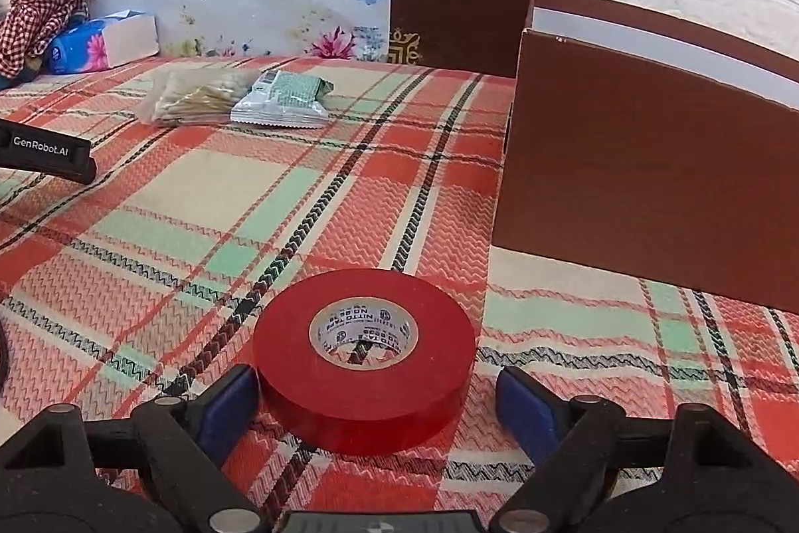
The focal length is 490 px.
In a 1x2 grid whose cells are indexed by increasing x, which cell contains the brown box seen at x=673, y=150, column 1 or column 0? column 1
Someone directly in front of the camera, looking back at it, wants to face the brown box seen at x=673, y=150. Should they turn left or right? left
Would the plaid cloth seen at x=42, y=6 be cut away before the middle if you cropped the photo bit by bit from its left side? yes
